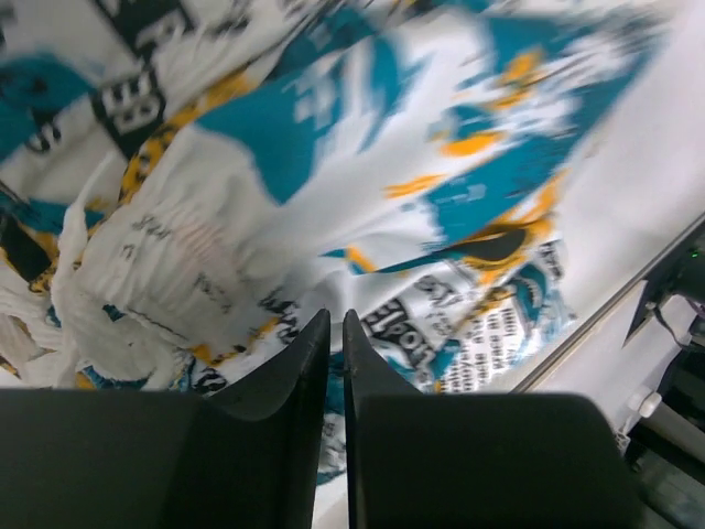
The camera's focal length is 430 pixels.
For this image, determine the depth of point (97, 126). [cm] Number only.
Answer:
11.4
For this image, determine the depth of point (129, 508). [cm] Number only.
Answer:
2.9
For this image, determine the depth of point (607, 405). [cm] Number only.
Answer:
68.6
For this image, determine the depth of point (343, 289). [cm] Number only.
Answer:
15.3
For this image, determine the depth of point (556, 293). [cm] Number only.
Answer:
25.1
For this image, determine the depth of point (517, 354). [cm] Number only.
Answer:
22.9
